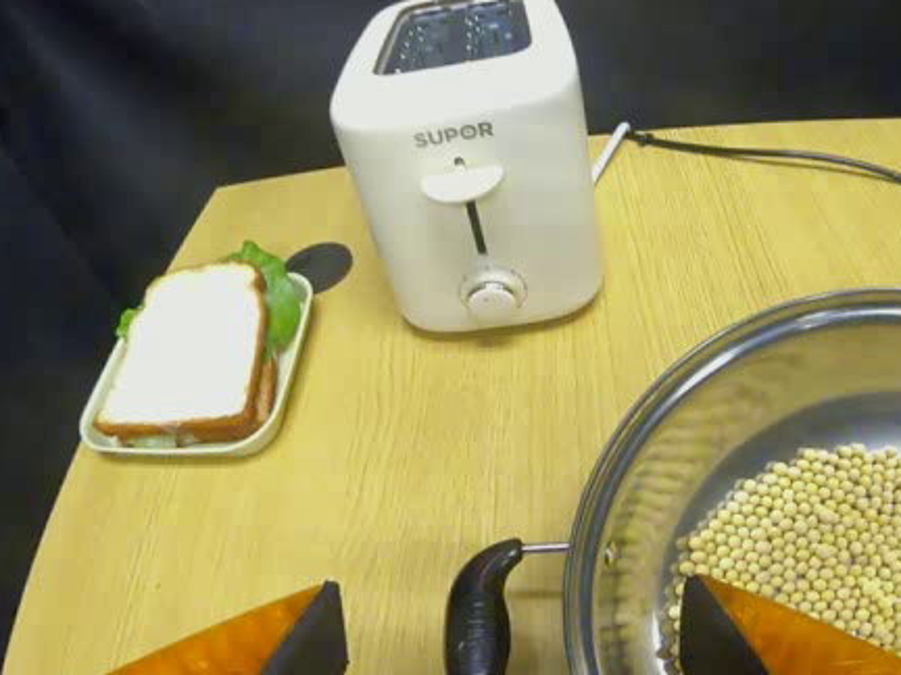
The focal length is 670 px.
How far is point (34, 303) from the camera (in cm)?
56.5
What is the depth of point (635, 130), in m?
0.54
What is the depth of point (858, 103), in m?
0.53
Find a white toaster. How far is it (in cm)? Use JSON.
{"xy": [457, 92], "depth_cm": 27.8}
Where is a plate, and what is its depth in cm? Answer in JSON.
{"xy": [96, 440], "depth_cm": 32.7}
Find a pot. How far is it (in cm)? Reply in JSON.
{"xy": [885, 367], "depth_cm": 25.9}
